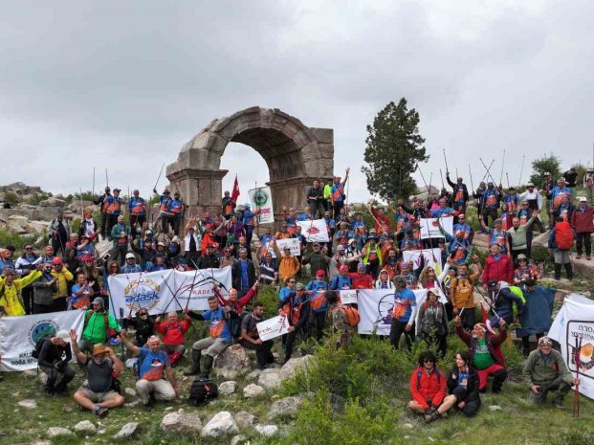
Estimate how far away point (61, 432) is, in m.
7.441
